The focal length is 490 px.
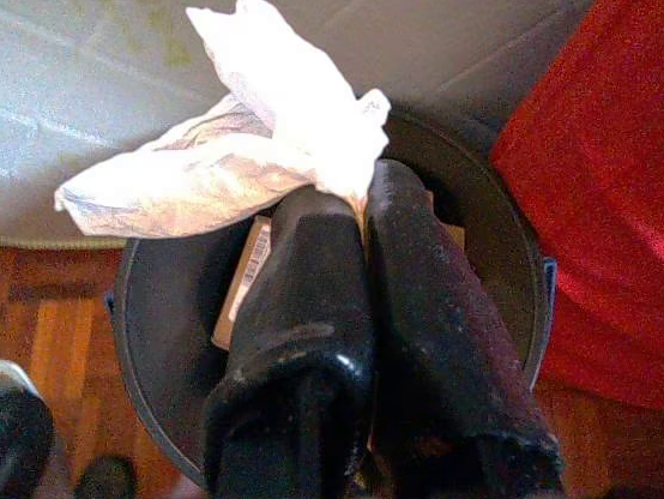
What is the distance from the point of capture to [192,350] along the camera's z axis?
418 millimetres

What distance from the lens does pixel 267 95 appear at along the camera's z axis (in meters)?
0.08

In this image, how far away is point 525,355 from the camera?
312 millimetres

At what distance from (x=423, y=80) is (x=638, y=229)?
0.18m

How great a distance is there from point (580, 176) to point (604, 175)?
0.045 feet

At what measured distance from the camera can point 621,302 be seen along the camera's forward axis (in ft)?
1.06

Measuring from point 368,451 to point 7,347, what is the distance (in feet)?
2.40

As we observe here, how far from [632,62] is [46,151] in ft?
1.44

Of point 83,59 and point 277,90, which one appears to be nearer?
point 277,90

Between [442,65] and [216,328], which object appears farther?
[216,328]

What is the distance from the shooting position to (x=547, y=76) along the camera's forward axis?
227mm

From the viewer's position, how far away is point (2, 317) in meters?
0.66

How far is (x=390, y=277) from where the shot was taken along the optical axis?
6.2 cm

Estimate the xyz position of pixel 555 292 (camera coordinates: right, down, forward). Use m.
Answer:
(0.162, 0.031, 0.347)

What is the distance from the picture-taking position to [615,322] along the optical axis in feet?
1.15

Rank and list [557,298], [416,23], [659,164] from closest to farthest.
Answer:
[659,164] → [416,23] → [557,298]

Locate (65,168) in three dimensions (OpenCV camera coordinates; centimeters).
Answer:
(-25.0, -7.6, 45.5)
